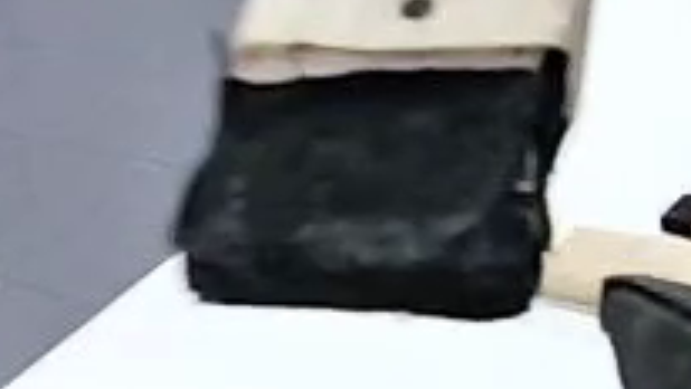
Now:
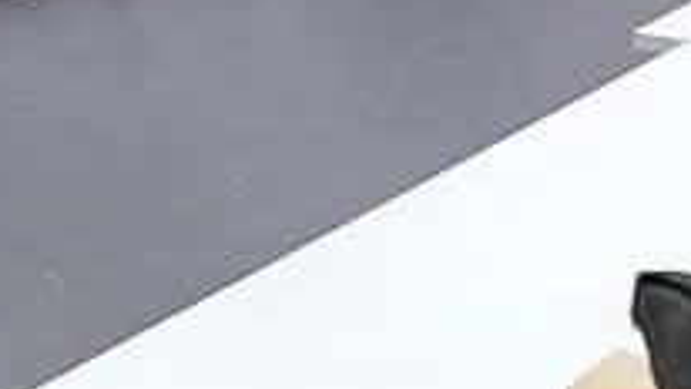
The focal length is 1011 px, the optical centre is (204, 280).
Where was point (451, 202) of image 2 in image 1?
hidden
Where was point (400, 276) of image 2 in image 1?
hidden
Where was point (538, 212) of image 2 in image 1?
hidden
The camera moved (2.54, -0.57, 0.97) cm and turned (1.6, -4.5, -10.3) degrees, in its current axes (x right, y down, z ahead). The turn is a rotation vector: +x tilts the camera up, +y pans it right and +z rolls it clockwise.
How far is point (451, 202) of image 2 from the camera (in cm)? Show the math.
In image 1: hidden, so can't triangulate
Estimated depth ≈ 56.6 cm
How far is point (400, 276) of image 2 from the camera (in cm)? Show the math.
In image 1: hidden, so can't triangulate
Estimated depth ≈ 51.1 cm
